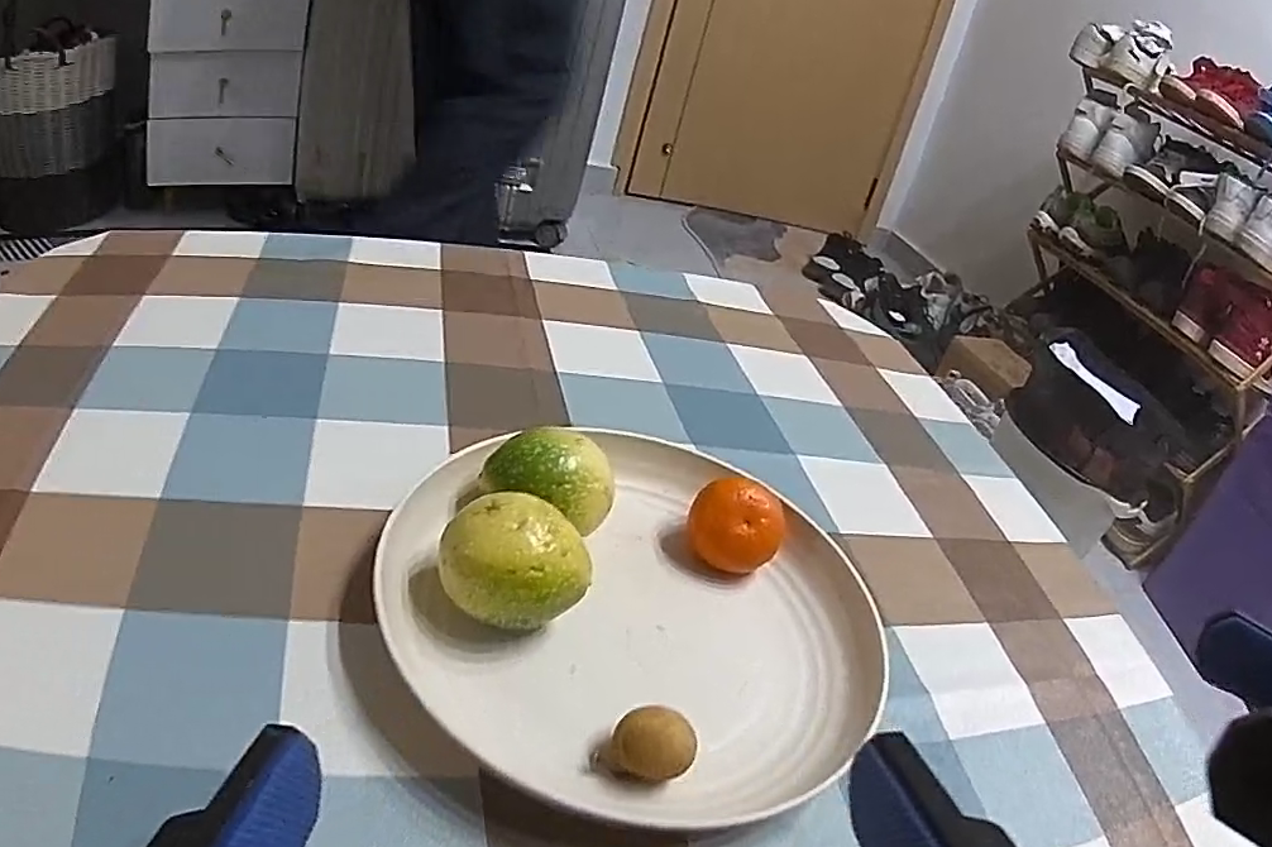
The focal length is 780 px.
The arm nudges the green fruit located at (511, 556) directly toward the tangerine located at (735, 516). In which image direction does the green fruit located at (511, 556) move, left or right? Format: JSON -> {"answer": "right"}
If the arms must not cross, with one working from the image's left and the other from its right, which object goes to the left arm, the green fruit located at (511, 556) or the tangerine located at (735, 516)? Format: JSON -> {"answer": "the green fruit"}
